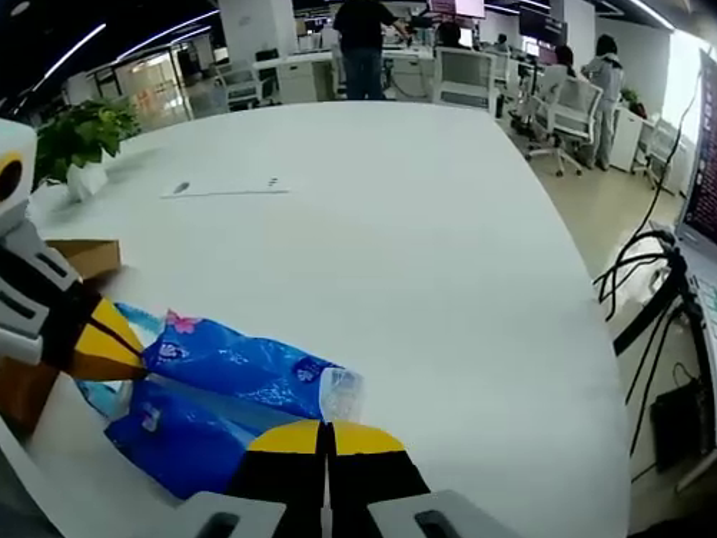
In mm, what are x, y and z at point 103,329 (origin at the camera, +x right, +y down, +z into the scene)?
(-138, 32, 119)

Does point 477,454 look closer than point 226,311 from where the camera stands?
Yes

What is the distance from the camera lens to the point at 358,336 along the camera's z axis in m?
0.271

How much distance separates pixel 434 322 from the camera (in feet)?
0.914

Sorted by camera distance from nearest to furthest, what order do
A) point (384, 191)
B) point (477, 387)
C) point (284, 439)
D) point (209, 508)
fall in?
point (209, 508) → point (284, 439) → point (477, 387) → point (384, 191)

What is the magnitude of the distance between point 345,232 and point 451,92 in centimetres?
217.5

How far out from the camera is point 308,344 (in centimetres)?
26.6

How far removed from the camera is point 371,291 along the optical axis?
1.016ft

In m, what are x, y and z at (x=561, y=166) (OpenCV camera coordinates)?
(2.033, -1.030, 2.369)

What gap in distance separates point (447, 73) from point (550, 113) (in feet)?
3.278

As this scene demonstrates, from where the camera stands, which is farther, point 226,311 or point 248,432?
point 226,311

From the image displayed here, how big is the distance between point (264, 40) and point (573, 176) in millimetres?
5001

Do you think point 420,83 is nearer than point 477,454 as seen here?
No

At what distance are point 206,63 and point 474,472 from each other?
21.419 feet

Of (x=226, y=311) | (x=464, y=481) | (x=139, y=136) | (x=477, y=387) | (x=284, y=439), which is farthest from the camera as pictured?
(x=139, y=136)

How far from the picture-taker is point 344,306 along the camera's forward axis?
0.297 m

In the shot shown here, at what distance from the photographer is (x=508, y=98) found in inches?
141.14

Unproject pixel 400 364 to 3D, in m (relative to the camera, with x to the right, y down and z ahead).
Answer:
(0.037, 0.081, 0.250)

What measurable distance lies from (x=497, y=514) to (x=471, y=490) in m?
0.032

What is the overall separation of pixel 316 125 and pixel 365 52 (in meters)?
2.075

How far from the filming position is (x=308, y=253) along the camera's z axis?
0.355 metres

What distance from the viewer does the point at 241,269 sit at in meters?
0.341

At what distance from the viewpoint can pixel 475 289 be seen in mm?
306
